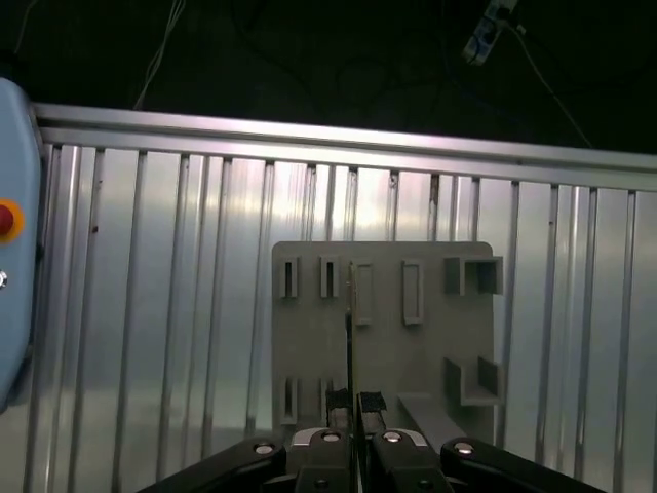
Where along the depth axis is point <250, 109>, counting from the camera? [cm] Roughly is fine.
About 118 centimeters from the camera.

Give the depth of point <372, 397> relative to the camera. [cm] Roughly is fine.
It's about 15 centimeters away.

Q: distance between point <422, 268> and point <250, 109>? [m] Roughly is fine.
~0.97 meters

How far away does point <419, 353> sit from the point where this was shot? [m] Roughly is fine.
It's 0.38 meters away.

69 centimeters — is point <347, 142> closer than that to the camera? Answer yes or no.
Yes

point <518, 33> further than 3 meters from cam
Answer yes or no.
No

